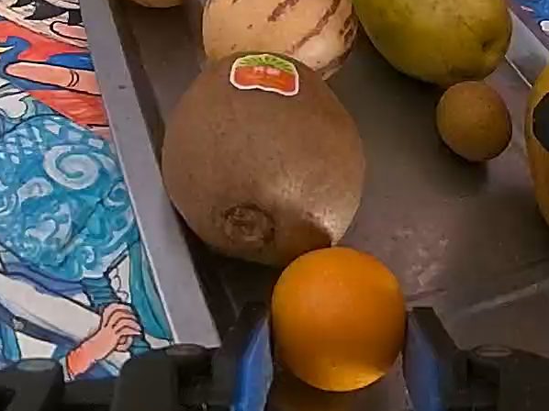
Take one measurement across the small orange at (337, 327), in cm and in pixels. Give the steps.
Physical size ≈ 3.2 cm
Endpoints: (337, 247), (337, 391)
Size in pixels = 391 - 247 = 144 px
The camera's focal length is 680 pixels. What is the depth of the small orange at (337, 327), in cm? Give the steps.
Distance from the camera = focal length * physical size / size in pixels = 680 * 3.2 / 144 = 15.1 cm
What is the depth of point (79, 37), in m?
0.24
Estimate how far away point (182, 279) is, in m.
0.16
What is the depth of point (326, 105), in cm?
17.8
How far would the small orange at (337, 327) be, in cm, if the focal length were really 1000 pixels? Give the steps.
Distance from the camera = focal length * physical size / size in pixels = 1000 * 3.2 / 144 = 22.2 cm
